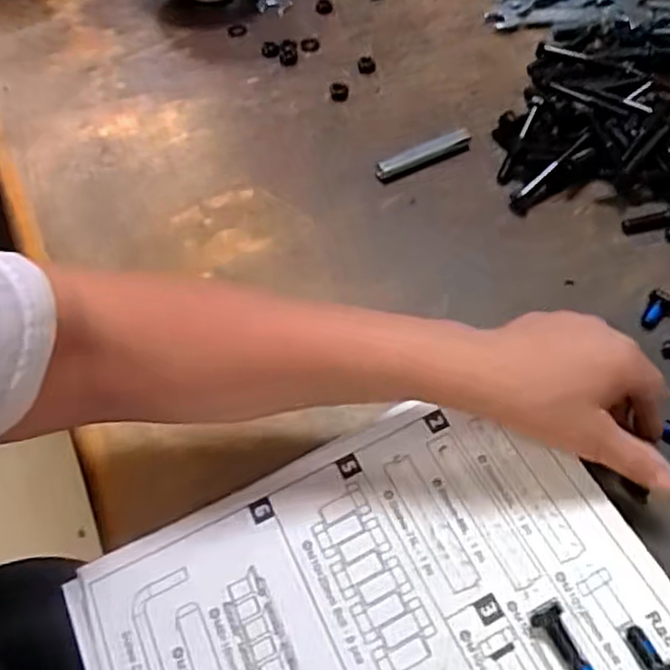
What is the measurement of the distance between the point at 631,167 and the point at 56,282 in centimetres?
44.2

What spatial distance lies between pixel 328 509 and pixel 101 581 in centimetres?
12.6

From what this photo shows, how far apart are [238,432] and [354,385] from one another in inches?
4.81

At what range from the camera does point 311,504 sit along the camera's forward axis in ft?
1.35

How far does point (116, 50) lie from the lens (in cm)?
70.4

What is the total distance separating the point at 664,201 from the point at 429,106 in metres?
0.22

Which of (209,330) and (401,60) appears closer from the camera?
(209,330)

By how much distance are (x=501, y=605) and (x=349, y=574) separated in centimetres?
7.9

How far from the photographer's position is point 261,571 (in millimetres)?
395

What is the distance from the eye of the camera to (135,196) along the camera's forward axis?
0.58 m

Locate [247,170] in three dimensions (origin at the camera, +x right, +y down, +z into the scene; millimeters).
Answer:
(-74, -141, 586)

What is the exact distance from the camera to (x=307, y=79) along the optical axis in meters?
0.66

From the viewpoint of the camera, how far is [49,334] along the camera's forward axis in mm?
311

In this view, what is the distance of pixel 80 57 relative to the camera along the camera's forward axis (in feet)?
2.31

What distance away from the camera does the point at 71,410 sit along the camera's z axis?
0.35 metres

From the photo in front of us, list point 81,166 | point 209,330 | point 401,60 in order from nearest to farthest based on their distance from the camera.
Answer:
point 209,330 → point 81,166 → point 401,60

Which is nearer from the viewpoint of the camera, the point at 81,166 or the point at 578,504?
the point at 578,504

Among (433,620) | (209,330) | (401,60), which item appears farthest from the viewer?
(401,60)

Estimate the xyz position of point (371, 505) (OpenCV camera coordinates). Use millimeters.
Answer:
(21, 94, 412)

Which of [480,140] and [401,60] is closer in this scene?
[480,140]

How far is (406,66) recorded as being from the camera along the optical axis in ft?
2.24

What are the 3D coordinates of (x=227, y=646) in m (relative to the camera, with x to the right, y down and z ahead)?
(-0.054, 0.155, 0.378)

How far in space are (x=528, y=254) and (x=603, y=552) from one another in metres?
0.23
